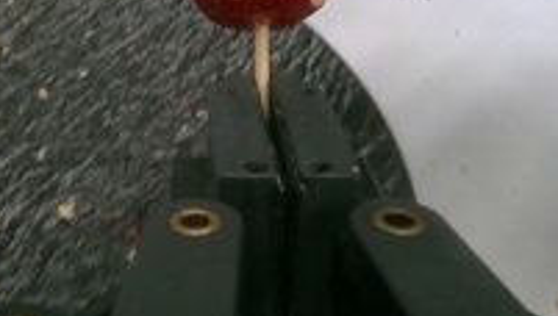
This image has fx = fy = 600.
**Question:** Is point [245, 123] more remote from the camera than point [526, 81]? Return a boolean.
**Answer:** false

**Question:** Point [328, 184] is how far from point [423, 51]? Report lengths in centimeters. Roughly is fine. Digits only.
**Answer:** 21

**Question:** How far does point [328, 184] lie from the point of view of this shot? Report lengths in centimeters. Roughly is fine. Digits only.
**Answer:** 8

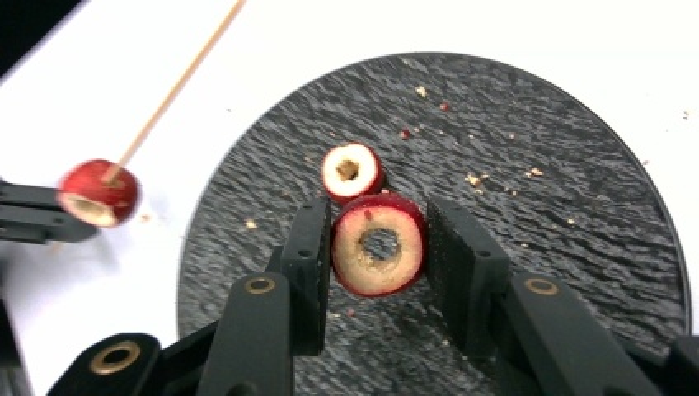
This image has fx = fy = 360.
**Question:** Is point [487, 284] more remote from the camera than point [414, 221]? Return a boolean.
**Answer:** false

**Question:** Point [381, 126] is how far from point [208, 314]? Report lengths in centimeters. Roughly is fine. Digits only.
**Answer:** 13

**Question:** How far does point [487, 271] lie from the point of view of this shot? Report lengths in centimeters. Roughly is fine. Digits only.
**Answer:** 7

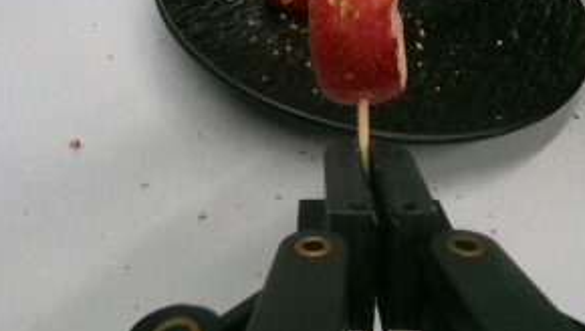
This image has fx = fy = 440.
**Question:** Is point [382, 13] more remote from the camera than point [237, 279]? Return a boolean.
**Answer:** false

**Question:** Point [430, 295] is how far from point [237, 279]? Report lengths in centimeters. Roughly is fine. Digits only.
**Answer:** 8

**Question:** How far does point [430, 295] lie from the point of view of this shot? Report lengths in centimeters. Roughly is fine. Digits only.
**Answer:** 7

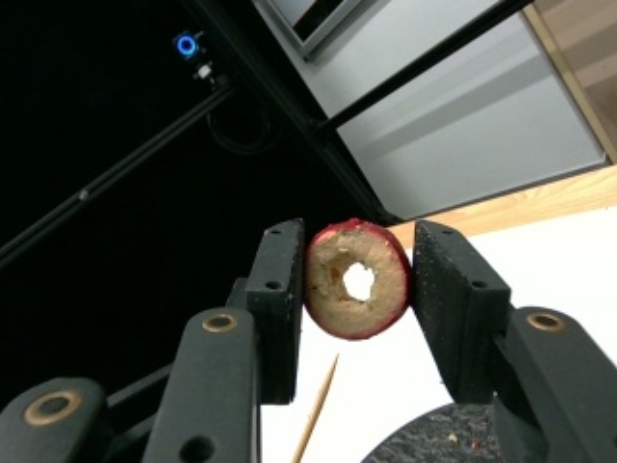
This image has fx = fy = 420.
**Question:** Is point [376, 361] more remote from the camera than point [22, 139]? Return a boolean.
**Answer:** false

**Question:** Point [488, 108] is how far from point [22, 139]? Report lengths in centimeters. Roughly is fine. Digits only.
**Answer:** 151

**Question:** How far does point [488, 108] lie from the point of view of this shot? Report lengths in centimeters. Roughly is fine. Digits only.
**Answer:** 154

